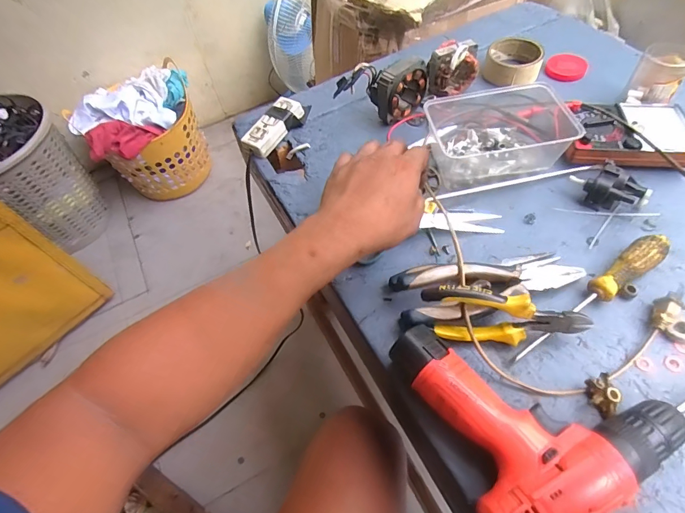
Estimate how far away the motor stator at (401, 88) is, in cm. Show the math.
Edges: (367, 94), (426, 63)
True span across the line of sight ~ 10.0 cm
Span in pixels = sqrt((426 - 367)**2 + (94 - 63)**2) = 67 px
Focal length ~ 390 px
Depth = focal length * true span / span in pixels = 390 * 10.0 / 67 = 58.2 cm
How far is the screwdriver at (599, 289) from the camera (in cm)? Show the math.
Edges: (516, 362), (653, 234)
True span across the line of sight ~ 19.4 cm
Span in pixels = sqrt((653 - 516)**2 + (362 - 234)**2) = 187 px
Depth = focal length * true span / span in pixels = 390 * 19.4 / 187 = 40.5 cm
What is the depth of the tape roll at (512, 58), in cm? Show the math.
Edges: (482, 62), (543, 62)
True span across the line of sight ~ 9.8 cm
Span in pixels = 543 - 482 = 61 px
Depth = focal length * true span / span in pixels = 390 * 9.8 / 61 = 62.7 cm
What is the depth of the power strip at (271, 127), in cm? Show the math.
Edges: (299, 102), (251, 152)
True span across the line of sight ~ 11.0 cm
Span in pixels = sqrt((299 - 251)**2 + (152 - 102)**2) = 69 px
Depth = focal length * true span / span in pixels = 390 * 11.0 / 69 = 62.2 cm
